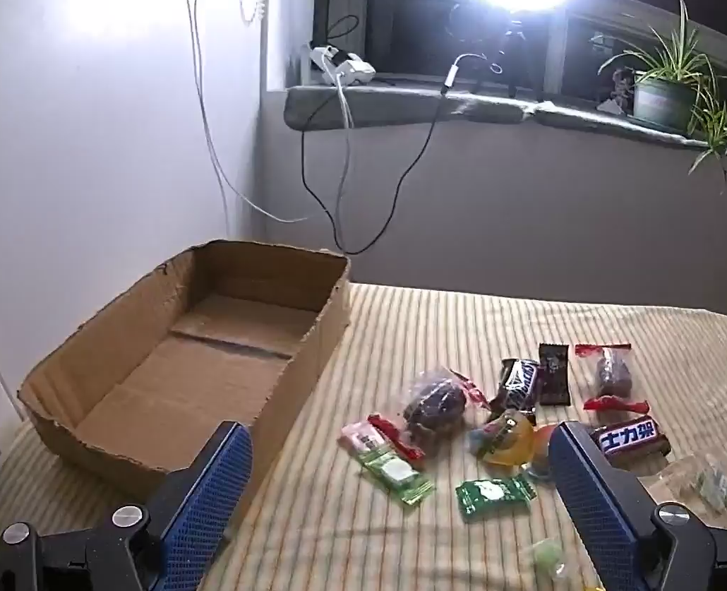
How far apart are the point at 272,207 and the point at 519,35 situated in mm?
596

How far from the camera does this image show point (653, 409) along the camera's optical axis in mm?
297

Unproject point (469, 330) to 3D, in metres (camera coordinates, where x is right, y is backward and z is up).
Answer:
(0.100, -0.400, -0.033)

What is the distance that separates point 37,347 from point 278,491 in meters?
0.247

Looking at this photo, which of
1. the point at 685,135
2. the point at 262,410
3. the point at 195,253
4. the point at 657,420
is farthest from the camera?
the point at 685,135

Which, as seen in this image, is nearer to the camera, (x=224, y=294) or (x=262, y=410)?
(x=262, y=410)

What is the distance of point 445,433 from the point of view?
0.957 feet

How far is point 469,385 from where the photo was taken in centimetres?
31.0

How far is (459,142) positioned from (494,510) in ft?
2.023

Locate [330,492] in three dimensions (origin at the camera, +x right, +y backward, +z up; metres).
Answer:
(-0.022, -0.244, -0.119)

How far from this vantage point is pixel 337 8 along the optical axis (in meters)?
1.204

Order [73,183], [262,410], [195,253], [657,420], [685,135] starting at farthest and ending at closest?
[685,135] → [195,253] → [73,183] → [657,420] → [262,410]

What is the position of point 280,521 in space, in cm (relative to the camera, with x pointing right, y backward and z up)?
(-5.0, -22.4, -12.9)

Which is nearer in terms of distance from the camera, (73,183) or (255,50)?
(73,183)

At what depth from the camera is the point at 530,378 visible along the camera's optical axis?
314 millimetres

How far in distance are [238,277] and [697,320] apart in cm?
53.1

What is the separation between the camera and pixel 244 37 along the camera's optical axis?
599mm

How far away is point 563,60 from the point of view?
3.949 ft

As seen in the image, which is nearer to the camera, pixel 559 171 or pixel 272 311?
pixel 272 311

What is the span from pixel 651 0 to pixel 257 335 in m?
1.671

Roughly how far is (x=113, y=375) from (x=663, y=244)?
2.992 feet

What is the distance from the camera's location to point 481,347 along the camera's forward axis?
381 mm

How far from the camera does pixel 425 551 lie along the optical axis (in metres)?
0.208
